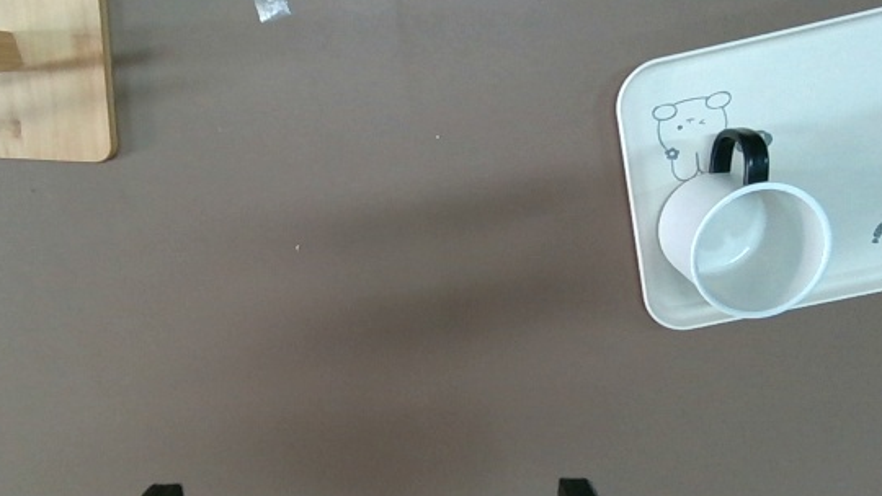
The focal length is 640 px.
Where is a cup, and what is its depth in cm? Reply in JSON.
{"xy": [748, 242], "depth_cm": 51.0}
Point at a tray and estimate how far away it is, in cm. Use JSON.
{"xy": [837, 90], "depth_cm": 47.8}
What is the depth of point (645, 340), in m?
0.535
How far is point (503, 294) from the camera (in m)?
0.528
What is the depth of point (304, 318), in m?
0.538
